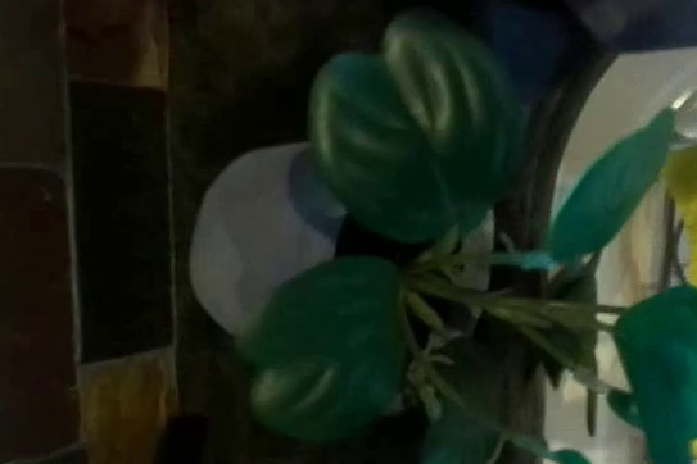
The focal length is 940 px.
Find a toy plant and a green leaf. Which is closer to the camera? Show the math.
Toy plant: pixel (358, 346), depth ≈ 23.7 cm
Green leaf: pixel (415, 109), depth ≈ 21.2 cm
Compare the depths: 21.2 < 23.7
Closer to the camera: green leaf
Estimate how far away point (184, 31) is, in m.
0.351
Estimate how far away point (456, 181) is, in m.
0.218
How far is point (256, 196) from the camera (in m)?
0.265
